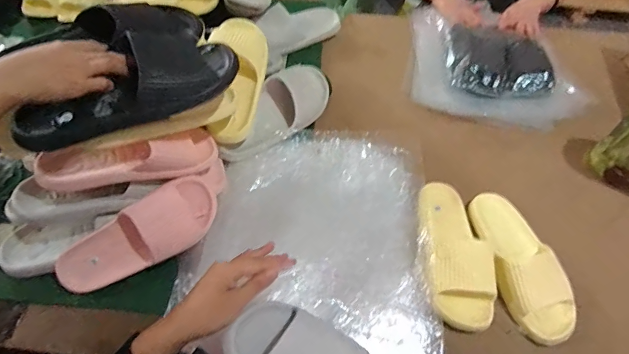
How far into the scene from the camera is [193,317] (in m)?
0.397

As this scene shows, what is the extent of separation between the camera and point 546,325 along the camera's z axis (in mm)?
546

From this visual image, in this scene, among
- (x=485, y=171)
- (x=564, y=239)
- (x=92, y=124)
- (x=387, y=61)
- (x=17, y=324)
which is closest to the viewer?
(x=92, y=124)

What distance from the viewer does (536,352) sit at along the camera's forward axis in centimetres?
53.7

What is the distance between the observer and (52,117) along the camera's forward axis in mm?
472

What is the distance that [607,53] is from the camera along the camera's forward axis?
958 millimetres

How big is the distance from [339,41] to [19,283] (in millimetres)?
784

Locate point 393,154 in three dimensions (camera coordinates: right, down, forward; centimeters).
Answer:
(14.2, -4.0, 69.2)

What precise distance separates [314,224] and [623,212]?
542mm

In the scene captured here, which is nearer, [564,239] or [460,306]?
[460,306]

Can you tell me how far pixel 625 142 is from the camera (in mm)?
630

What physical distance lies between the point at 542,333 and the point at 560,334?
0.027 metres

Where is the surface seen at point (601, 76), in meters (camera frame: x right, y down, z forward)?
(0.695, -0.243, 0.936)

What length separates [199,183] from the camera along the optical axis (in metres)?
0.581

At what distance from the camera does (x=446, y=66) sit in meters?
0.828

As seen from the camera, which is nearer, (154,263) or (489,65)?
(154,263)

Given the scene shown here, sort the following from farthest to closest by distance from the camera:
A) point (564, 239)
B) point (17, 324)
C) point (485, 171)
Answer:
point (485, 171) → point (564, 239) → point (17, 324)

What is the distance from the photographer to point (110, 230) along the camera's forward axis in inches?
21.90

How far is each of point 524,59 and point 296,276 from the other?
653 mm

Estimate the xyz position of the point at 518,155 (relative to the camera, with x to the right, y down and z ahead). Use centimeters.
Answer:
(40.6, -4.4, 77.0)

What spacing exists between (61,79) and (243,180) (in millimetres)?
291

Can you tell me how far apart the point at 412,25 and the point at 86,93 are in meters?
0.753

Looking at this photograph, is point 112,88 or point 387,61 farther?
point 387,61
